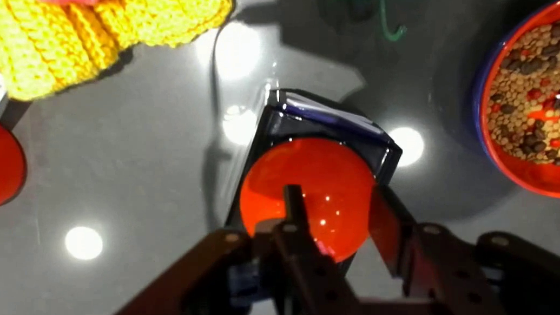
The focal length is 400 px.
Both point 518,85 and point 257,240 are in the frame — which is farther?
point 518,85

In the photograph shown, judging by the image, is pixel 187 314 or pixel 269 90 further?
pixel 269 90

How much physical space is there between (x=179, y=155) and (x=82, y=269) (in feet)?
0.505

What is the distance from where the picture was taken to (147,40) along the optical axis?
0.299 meters

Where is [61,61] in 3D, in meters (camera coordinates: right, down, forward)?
(-0.144, -0.063, 0.261)

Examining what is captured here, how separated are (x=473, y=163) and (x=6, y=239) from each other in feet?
1.402

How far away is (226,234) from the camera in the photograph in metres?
0.117

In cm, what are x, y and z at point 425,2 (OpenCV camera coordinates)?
(10.8, -11.5, 30.4)

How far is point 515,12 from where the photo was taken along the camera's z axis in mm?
306

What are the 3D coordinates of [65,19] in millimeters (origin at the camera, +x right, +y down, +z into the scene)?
(-140, -90, 258)

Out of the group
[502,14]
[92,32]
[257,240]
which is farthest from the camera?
[502,14]

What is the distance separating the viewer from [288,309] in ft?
0.352

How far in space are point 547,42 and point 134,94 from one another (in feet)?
1.048

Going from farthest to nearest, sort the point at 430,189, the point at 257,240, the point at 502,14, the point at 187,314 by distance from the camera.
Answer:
the point at 430,189 → the point at 502,14 → the point at 257,240 → the point at 187,314

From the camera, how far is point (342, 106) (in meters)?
0.327

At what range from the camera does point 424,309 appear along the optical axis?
9.4 centimetres

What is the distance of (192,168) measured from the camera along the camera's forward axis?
0.343 meters

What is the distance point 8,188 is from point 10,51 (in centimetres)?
12.8

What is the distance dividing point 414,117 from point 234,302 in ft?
0.849

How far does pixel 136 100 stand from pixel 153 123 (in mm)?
22

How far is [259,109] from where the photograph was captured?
0.328 metres

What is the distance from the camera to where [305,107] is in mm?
269

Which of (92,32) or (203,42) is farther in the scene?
(203,42)
